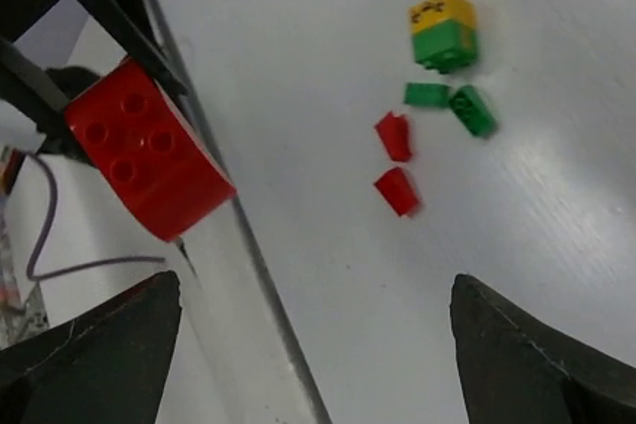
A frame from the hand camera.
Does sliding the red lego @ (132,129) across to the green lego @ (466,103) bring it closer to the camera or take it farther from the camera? farther
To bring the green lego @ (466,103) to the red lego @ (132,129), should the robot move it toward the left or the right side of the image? left
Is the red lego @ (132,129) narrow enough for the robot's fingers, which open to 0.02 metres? no
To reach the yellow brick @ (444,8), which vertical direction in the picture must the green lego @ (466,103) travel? up
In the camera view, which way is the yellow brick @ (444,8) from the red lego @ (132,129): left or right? right
